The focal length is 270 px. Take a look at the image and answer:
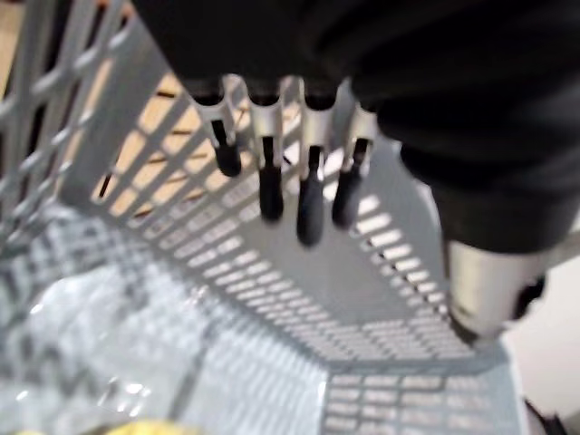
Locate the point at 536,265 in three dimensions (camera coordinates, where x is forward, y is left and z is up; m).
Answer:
(0.060, -0.053, -0.009)

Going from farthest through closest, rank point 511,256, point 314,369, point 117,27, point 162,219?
point 314,369 > point 162,219 > point 117,27 > point 511,256

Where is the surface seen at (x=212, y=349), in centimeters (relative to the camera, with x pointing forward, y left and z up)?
(25.9, 8.1, -11.7)

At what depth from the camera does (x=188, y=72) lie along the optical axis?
0.08 m

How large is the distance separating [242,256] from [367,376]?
209 millimetres

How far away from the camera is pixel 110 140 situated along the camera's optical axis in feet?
0.56

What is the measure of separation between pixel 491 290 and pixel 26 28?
156 mm

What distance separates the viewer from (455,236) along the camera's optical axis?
6.5 centimetres

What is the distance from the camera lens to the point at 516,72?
0.04 metres

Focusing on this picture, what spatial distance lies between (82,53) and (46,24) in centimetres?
3.1

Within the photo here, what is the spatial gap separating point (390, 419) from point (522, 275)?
0.29 meters

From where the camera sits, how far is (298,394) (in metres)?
0.30

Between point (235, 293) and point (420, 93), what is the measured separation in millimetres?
256

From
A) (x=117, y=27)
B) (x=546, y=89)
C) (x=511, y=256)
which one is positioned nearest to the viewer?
(x=546, y=89)

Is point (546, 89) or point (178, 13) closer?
point (546, 89)

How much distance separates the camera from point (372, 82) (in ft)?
0.17

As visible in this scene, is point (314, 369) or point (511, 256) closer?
point (511, 256)

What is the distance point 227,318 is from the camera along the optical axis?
27.8 centimetres

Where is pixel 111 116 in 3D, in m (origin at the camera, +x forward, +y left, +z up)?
(0.157, 0.108, 0.063)

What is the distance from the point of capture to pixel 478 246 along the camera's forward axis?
0.208 ft

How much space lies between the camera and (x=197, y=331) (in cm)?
25.4

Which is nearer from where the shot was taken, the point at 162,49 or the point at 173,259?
the point at 162,49

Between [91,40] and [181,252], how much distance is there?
16.1 cm
